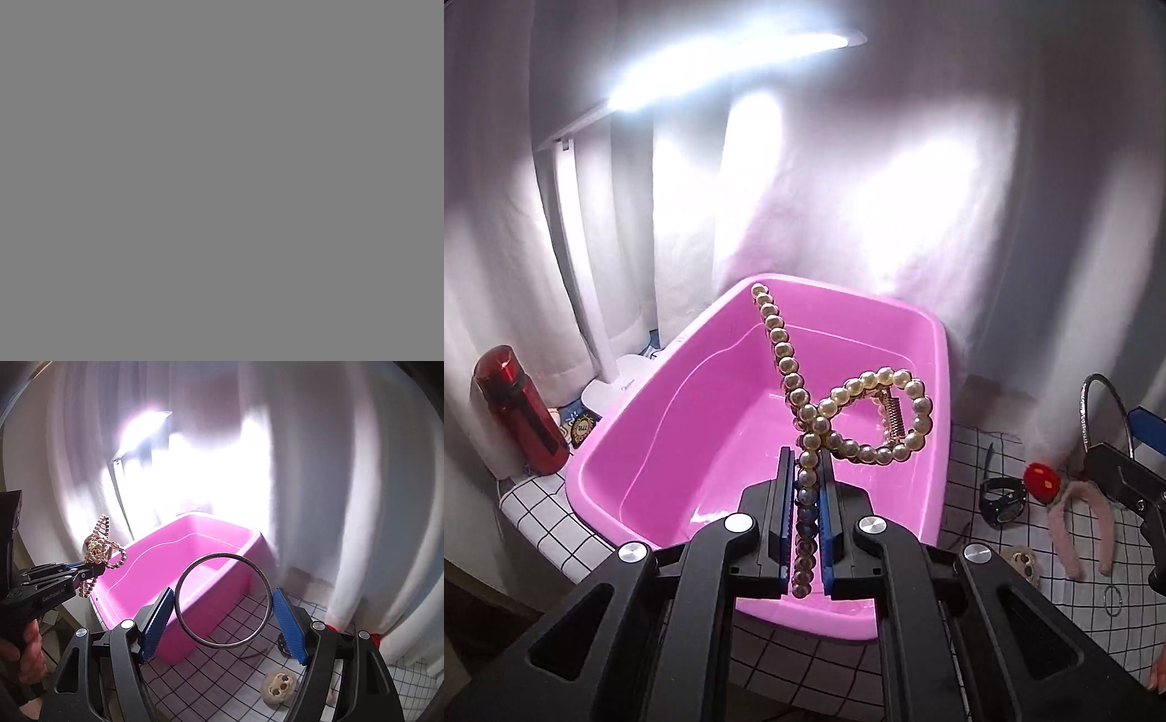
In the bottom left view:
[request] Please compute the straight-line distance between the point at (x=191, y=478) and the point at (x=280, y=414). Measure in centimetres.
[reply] Estimated: 28.1 cm.
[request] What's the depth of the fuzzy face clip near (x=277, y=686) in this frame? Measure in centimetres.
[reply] 22.1 cm, roughly.
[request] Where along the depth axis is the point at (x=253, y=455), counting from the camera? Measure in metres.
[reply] Approximately 0.261 m.
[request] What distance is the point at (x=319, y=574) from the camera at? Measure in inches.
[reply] 14.2 in, roughly.
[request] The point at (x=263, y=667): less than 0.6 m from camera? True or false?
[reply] True.
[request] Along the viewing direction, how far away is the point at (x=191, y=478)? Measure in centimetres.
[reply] It's roughly 41.5 cm from the lens.
